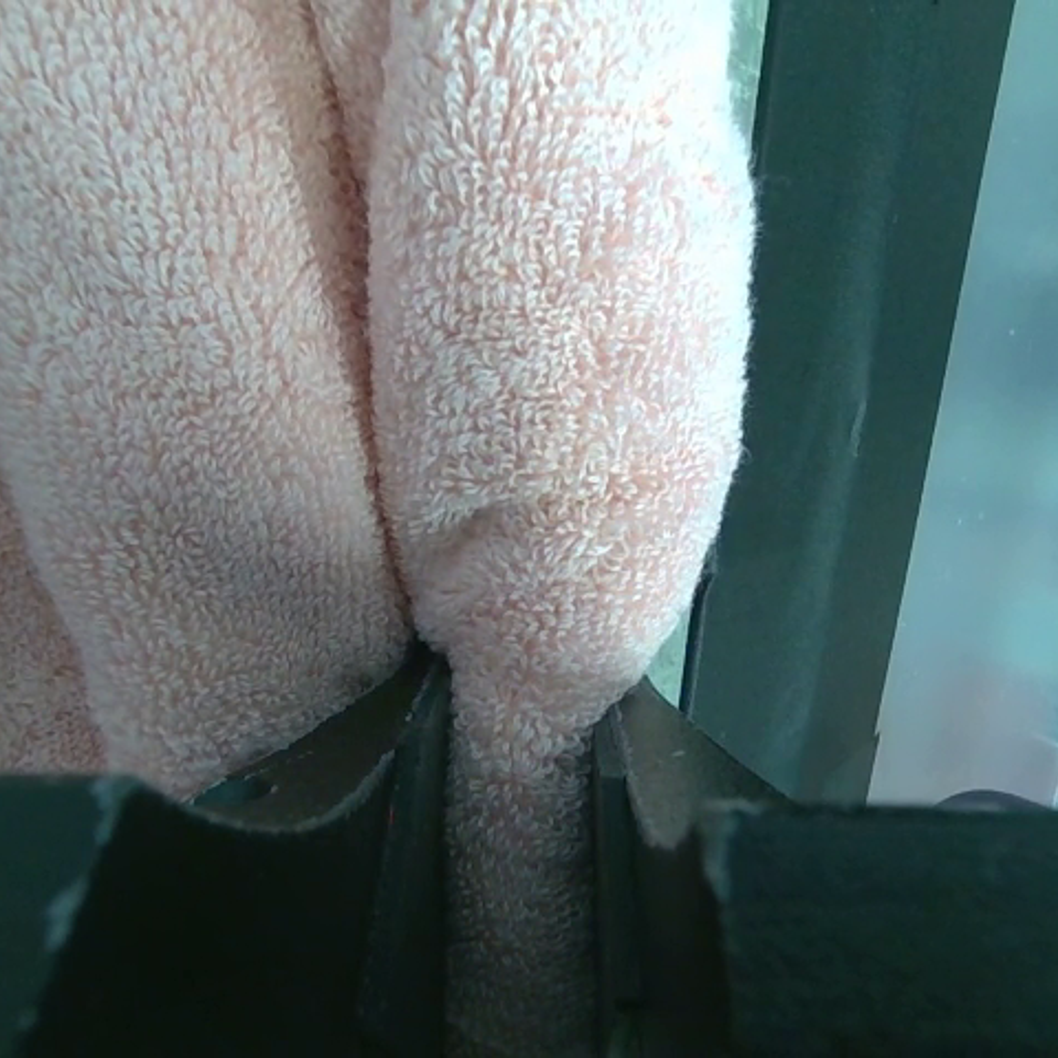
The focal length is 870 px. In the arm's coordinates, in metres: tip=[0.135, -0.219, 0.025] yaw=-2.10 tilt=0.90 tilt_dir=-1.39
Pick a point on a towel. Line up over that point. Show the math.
Towel: pixel (309, 329)
Going straight down, the gripper lands at: (463, 601)
Gap right in the picture ≈ -0.040 m
Gap up in the picture ≈ 0.057 m
Picture right, in the arm's axes = (cos(yaw), sin(yaw)) = (cos(-2.10), sin(-2.10)) = (-0.505, -0.863)
Picture up, in the arm's axes = (-sin(yaw), cos(yaw)) = (0.863, -0.505)
Move = gap right × picture right + gap up × picture up = -0.040 × (-0.505, -0.863) + 0.057 × (0.863, -0.505) = (0.069, 0.006) m
Goal = tip + move = (0.135, -0.219) + (0.069, 0.006) = (0.204, -0.213) m
Distance to move = √(0.069² + 0.006²) = 0.069 m
Lined up already (within 0.02 m)? 0.069 ≥ 0.02, so no
